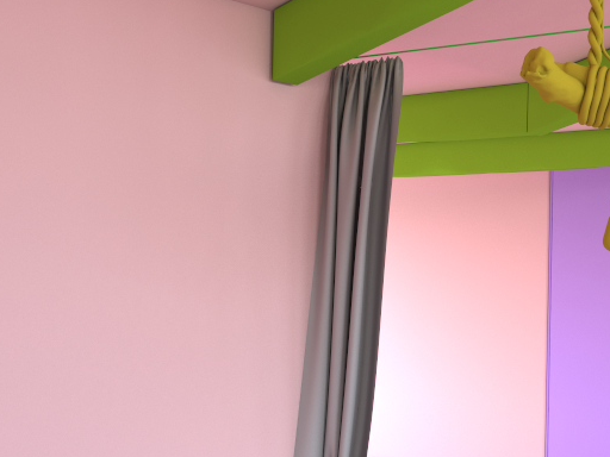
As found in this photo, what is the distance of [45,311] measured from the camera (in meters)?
3.36

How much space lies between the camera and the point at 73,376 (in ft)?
11.3

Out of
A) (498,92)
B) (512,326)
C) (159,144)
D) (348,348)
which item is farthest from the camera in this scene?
(512,326)

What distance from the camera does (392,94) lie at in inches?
170

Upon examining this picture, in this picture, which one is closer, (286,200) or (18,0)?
(18,0)

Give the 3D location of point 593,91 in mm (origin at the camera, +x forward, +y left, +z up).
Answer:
(3031, -821, 390)

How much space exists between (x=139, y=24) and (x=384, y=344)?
6447mm

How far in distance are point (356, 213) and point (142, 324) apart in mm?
1121

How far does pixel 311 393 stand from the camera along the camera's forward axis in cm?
428

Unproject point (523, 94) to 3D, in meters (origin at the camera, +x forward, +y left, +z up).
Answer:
(5.72, -1.17, 0.72)

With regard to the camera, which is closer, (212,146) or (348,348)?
(212,146)

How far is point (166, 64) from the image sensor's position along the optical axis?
3.77m

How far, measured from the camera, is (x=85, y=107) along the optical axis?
3493 millimetres

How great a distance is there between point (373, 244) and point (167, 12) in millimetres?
1254

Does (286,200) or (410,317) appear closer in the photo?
(286,200)

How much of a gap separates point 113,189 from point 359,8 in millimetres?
1122

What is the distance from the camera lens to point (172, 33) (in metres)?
3.79

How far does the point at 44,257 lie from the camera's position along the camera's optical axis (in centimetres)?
336

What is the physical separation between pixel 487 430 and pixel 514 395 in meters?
0.40

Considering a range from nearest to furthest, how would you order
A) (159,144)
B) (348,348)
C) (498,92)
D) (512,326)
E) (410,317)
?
(159,144) → (348,348) → (498,92) → (512,326) → (410,317)

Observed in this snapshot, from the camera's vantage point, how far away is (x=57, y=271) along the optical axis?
340 centimetres

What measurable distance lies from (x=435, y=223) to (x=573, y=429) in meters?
2.16

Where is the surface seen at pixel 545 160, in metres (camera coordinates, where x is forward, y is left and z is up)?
(7.86, -1.77, 0.50)
